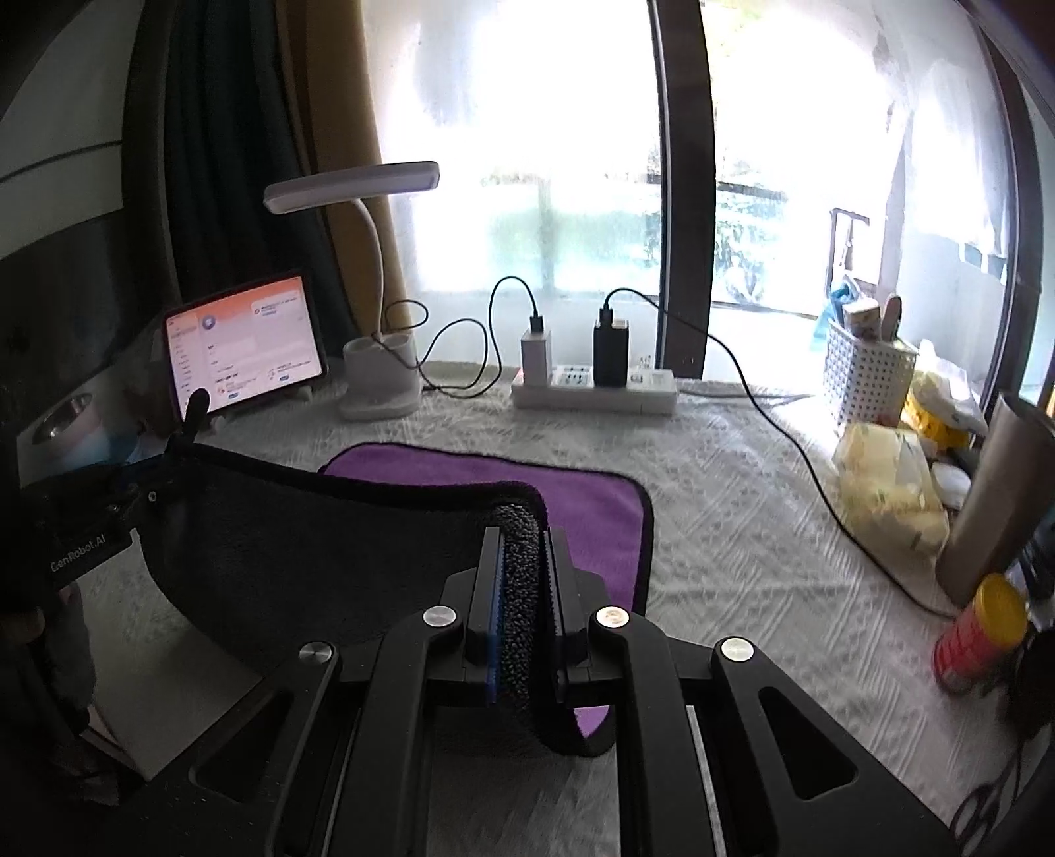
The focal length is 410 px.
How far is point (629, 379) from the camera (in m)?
0.46
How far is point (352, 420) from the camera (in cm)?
45.2
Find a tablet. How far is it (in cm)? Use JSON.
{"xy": [247, 343], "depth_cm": 46.8}
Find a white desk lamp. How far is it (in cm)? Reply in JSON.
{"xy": [382, 388], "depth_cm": 48.2}
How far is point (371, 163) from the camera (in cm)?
41.2
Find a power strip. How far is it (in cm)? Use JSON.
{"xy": [650, 391], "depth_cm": 42.9}
